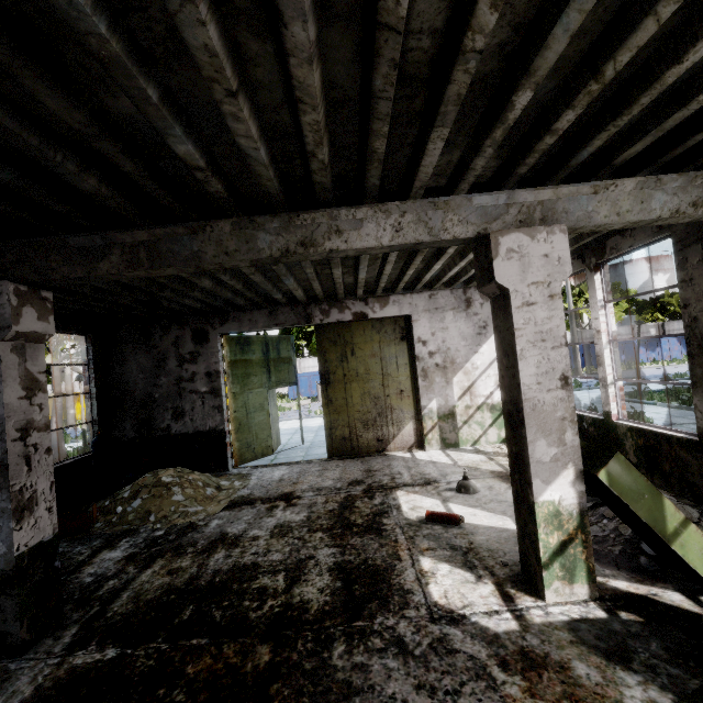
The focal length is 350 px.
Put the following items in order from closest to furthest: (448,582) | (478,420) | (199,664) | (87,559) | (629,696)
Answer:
(629,696) → (199,664) → (448,582) → (87,559) → (478,420)

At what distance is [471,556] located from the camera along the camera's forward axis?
4.61m

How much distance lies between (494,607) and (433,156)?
455 cm

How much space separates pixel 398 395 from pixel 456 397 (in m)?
1.63

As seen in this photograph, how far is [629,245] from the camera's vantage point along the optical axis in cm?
613

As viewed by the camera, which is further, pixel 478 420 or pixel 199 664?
pixel 478 420

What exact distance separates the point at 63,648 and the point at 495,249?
6234 millimetres

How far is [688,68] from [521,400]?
287 cm

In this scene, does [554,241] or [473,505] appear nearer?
[554,241]

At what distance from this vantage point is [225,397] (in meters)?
10.2

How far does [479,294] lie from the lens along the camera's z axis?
1002 centimetres

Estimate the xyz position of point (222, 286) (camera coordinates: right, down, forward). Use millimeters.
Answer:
(-2807, -1421, 7645)

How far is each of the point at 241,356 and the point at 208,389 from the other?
138 cm

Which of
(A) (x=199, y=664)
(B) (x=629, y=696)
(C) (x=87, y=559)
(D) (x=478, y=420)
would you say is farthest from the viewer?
(D) (x=478, y=420)

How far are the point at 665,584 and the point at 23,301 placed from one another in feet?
25.0

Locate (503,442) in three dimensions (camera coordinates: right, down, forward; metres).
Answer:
(4.28, 2.55, 9.89)

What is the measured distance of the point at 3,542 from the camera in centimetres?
367

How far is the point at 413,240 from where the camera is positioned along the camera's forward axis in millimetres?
3898

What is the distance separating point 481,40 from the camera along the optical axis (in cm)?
208

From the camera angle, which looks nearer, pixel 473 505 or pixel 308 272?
pixel 473 505

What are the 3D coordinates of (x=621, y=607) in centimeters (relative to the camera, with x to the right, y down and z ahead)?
(267, 254, 348)

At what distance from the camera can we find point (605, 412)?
714cm

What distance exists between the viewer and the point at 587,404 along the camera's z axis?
1491cm
